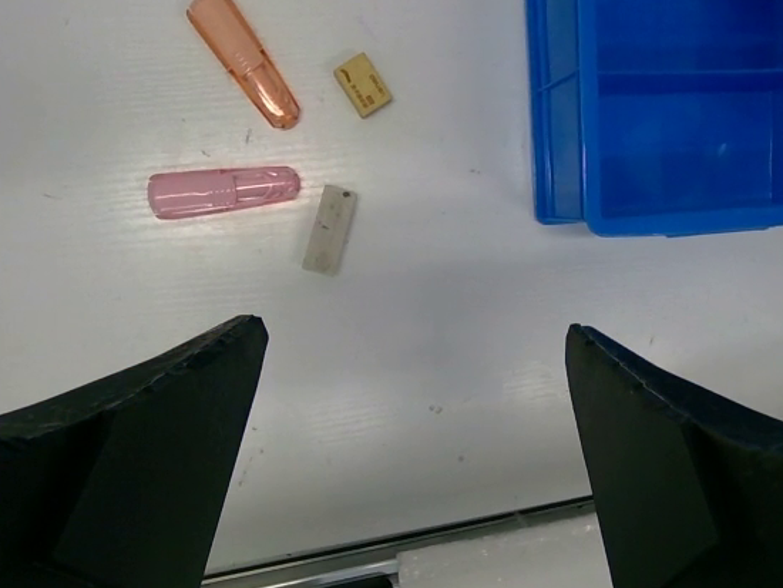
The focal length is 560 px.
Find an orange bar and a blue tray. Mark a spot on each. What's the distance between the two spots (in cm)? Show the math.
Orange bar: pixel (214, 14), depth ~ 31.5 cm
Blue tray: pixel (708, 59), depth ~ 38.6 cm
Offset across the image ~ 31.6 cm
Depth offset = 38.6 - 31.5 = 7.1 cm
Straight-line distance = sqrt(offset across the image**2 + depth offset**2) = sqrt(31.6**2 + 7.1**2) = 32.4 cm
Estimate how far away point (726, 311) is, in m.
0.414
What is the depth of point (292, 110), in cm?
33.3
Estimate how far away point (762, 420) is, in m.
0.083
